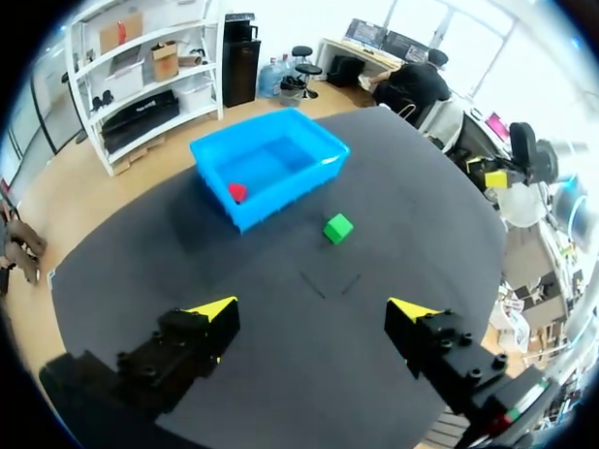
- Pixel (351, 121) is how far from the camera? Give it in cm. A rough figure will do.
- About 52 cm.
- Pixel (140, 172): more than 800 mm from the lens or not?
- Yep.
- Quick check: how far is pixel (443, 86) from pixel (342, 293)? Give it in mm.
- About 2121 mm.
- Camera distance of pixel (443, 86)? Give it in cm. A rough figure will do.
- About 123 cm.
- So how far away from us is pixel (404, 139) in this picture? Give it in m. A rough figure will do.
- About 0.54 m.
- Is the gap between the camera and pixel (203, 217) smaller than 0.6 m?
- Yep.
